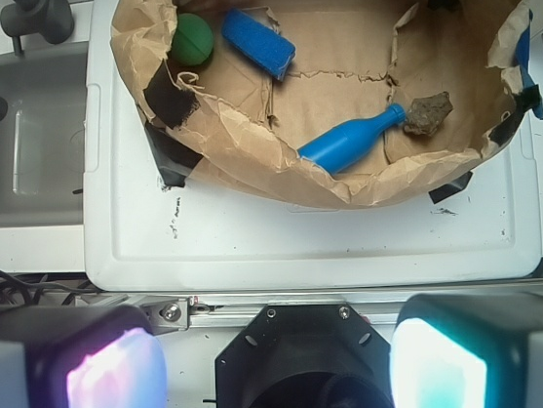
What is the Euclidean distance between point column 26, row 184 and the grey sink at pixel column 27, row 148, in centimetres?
4.3
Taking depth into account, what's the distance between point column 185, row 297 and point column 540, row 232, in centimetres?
31.7
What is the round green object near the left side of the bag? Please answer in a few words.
A green ball
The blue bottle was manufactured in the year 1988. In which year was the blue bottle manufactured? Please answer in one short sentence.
The blue bottle was manufactured in 1988.
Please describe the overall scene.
A torn brown paper bag with patches of black tape rests on a white plastic surface and holds several items, including a blue bottle, a blue block-like object, a green ball and a rough brownish rock. A grey sink is visible to the left. Parts of a gripper with brightly glowing tips appear along the bottom of the view.
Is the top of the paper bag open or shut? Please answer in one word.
Open
